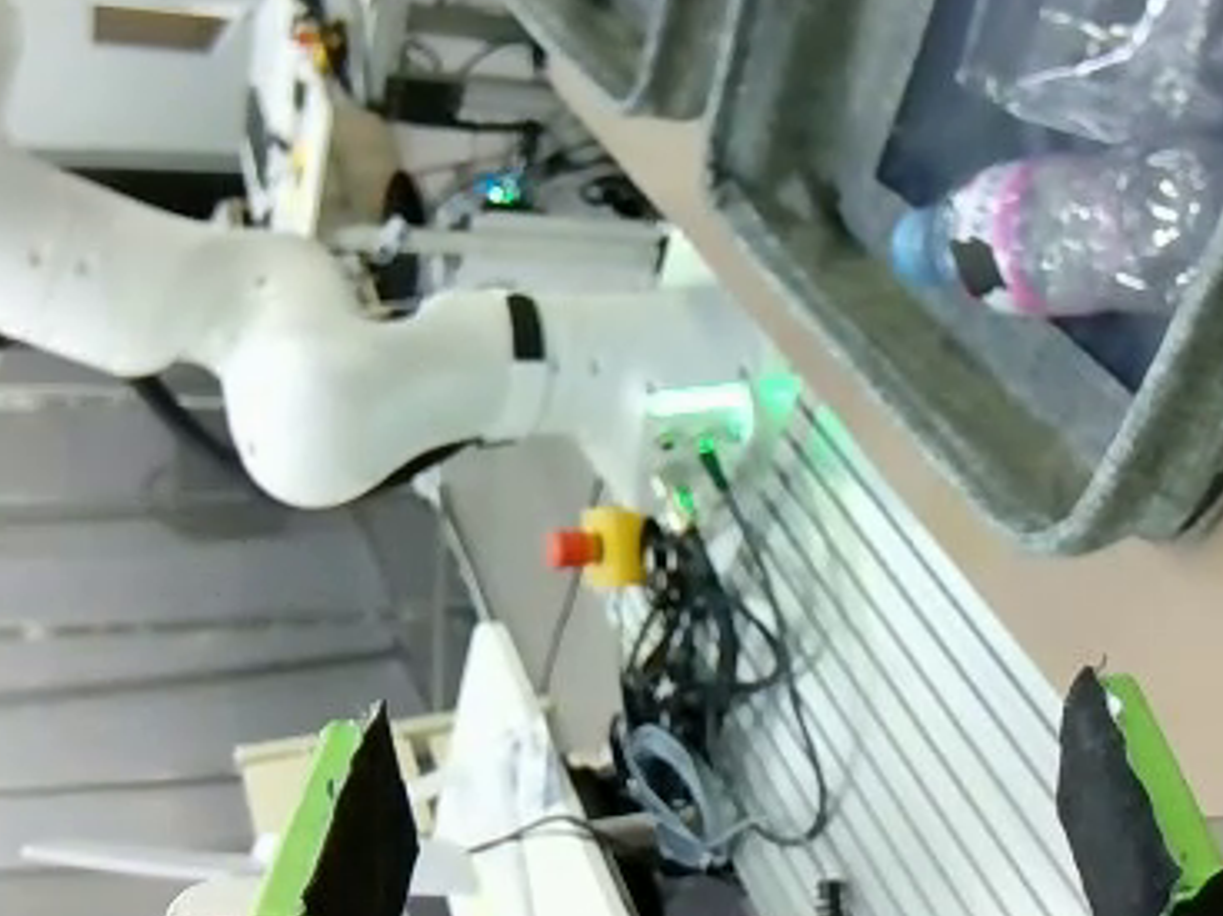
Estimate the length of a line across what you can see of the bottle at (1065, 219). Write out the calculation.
Physical size ≈ 5.6 cm
Opposite edges: (1060, 153), (1074, 316)
Apparent size = √((1074 − 1060)² + (316 − 153)²) = 164 px
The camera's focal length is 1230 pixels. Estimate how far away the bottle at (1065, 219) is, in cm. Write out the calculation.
Depth = focal length × physical size / apparent size = 1230 × 5.6 / 164 = 42.0 cm
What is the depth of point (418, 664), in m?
3.870
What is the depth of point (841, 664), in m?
0.846
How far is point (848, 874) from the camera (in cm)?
83.9
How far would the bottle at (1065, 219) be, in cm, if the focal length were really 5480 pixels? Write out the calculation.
Depth = focal length × physical size / apparent size = 5480 × 5.6 / 164 = 187.1 cm
